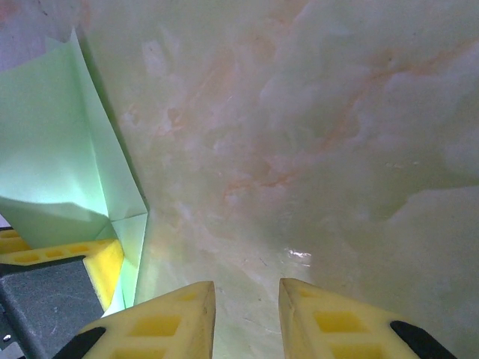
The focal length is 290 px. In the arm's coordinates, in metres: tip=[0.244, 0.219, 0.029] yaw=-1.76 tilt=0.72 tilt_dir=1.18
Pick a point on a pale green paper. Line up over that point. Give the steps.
Pale green paper: at (69, 191)
Where the gripper would land: (279, 267)
Gap right in the image: about -0.136 m
Gap up in the image: about 0.008 m
Image right, in the arm's axes = (cos(yaw), sin(yaw)) = (cos(-1.76), sin(-1.76)) = (-0.188, -0.982)
Image up, in the arm's axes = (-sin(yaw), cos(yaw)) = (0.982, -0.188)
Move = gap right * image right + gap up * image up = -0.136 * (-0.188, -0.982) + 0.008 * (0.982, -0.188) = (0.033, 0.132) m
Goal = tip + move = (0.244, 0.219) + (0.033, 0.132) = (0.277, 0.351) m
Length of the move = sqrt(0.033^2 + 0.132^2) = 0.136 m
Already lined up (within 0.02 m)? 0.136 >= 0.02, so no
